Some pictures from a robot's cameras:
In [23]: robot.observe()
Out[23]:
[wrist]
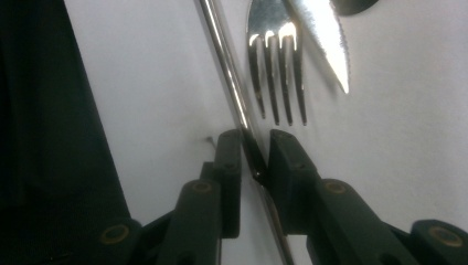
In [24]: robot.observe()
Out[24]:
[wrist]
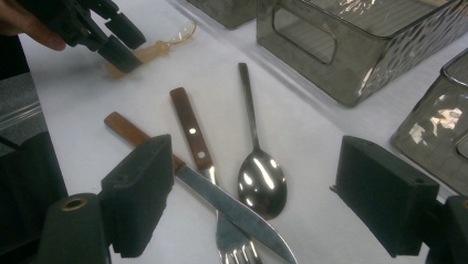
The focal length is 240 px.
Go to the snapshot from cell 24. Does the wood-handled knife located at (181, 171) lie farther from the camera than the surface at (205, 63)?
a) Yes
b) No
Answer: b
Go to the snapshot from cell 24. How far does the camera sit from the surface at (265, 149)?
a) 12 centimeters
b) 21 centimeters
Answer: b
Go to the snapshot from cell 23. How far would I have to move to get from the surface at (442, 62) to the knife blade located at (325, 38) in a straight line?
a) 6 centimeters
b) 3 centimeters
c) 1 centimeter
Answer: a
